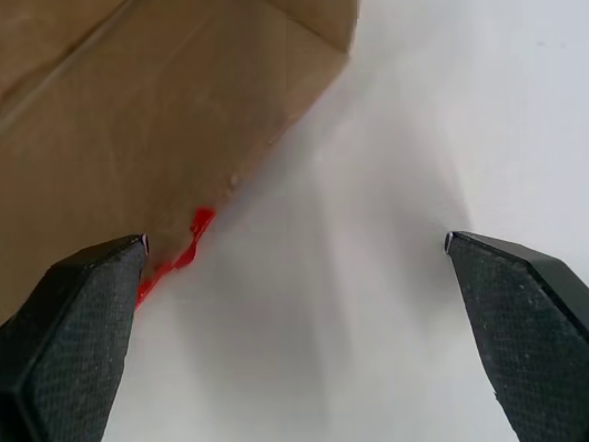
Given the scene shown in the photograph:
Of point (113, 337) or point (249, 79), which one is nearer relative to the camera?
point (113, 337)

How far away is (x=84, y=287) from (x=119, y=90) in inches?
3.19

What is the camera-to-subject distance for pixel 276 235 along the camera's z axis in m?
0.117

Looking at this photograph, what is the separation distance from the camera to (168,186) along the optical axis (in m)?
0.115

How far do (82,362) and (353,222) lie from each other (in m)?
0.073

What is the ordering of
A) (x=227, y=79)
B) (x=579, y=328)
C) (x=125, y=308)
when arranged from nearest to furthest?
(x=579, y=328), (x=125, y=308), (x=227, y=79)

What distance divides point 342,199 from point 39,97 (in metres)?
0.100

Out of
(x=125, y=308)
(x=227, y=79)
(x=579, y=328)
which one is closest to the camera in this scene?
(x=579, y=328)

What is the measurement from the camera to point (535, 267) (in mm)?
73

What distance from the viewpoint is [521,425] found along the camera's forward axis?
0.074 meters

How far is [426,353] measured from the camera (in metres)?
0.109

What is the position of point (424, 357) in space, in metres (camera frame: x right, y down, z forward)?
(0.032, 0.034, 0.109)

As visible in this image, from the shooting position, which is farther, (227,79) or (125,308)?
(227,79)

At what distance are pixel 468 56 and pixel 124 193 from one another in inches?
4.09

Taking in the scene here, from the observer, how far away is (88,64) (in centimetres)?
13.4

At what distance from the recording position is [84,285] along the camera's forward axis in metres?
0.068

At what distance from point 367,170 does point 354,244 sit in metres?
0.021

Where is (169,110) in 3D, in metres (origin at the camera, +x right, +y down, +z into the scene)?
(-0.035, -0.031, 0.121)

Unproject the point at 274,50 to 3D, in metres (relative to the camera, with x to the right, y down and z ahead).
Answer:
(-0.006, -0.047, 0.120)

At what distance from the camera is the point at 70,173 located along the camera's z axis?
4.84 inches

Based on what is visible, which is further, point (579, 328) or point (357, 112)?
point (357, 112)

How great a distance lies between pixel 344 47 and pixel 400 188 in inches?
1.65

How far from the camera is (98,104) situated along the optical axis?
12.9 centimetres
